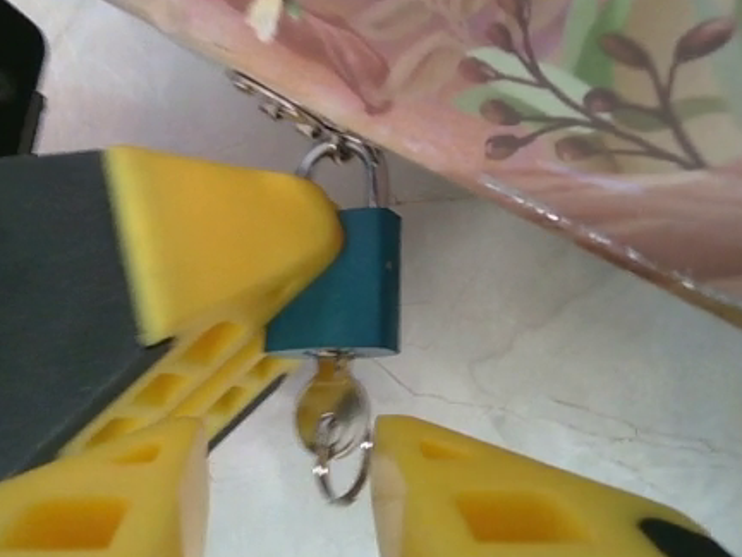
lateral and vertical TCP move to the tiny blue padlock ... right by 0.010 m, then up by 0.004 m
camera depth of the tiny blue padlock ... 0.115 m
